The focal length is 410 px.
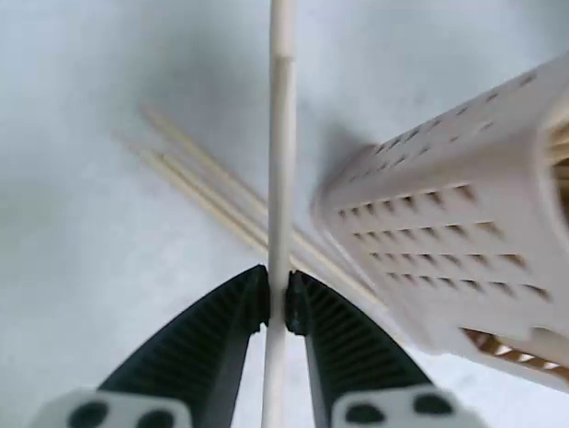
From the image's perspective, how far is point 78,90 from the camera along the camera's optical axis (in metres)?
0.222

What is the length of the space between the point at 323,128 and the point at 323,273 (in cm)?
8.9

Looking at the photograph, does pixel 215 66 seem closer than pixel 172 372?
No

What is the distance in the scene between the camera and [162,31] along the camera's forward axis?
9.15 inches

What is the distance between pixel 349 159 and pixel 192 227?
0.343 feet

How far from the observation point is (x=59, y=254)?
0.214 metres

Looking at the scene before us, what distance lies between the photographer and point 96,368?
216 mm

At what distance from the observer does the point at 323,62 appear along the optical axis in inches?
10.11

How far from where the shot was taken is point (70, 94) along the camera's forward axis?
221mm

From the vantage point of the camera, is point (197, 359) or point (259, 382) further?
point (259, 382)

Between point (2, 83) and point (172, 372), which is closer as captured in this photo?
point (172, 372)

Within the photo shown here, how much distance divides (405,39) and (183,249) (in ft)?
0.643

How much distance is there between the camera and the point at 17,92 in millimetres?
214

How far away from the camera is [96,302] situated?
8.56 inches

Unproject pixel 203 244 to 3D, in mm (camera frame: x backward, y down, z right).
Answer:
(-233, 17, -45)

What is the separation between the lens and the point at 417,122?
0.895 feet

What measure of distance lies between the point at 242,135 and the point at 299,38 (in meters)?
0.071

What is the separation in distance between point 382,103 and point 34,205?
0.681 ft

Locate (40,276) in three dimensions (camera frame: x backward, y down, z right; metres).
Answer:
(-0.211, 0.031, -0.121)

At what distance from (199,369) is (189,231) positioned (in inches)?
5.86

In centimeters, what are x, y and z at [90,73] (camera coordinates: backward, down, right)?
(-22.3, -7.4, -10.2)
